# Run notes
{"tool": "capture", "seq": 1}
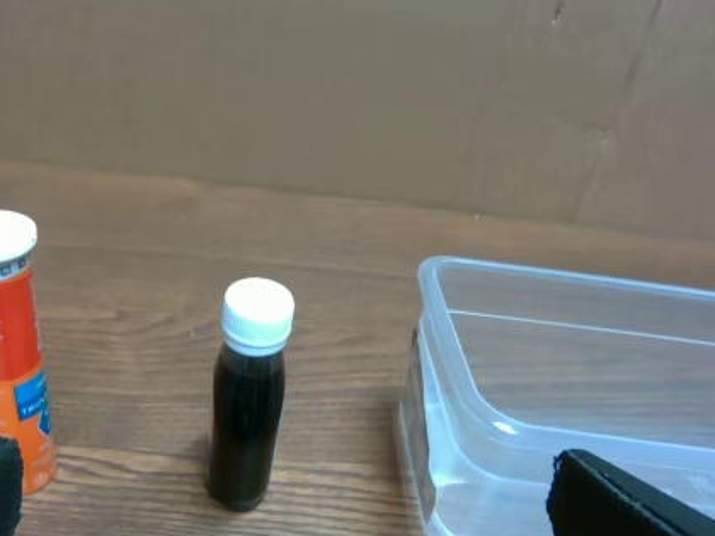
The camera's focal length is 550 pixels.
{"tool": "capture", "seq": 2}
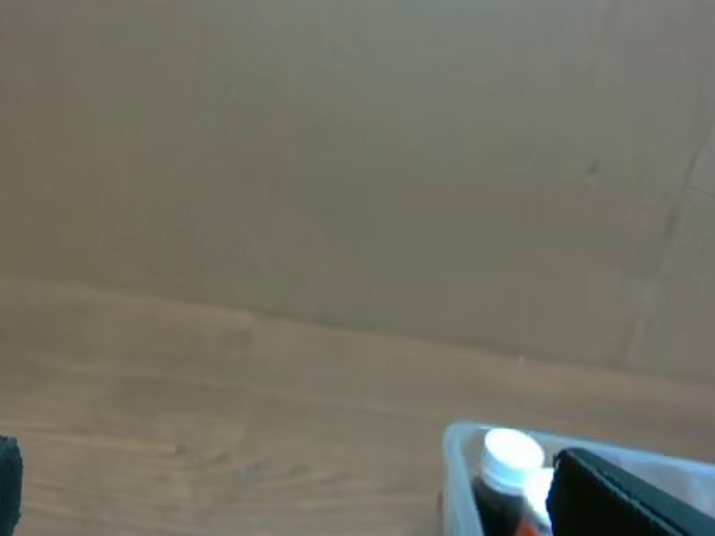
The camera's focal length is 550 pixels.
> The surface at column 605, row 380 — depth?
Roughly 26.0 inches.
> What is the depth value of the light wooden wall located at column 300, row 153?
The light wooden wall located at column 300, row 153 sits about 23.3 inches away.
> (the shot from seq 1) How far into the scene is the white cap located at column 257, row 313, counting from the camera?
I'd estimate 8.6 inches.
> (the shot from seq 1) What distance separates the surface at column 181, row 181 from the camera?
Somewhere near 22.8 inches.
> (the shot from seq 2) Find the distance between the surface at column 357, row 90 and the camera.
About 22.6 inches from the camera.
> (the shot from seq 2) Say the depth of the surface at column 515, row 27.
Roughly 22.2 inches from the viewpoint.
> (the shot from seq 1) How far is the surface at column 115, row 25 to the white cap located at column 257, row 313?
Around 16.7 inches, point to point.
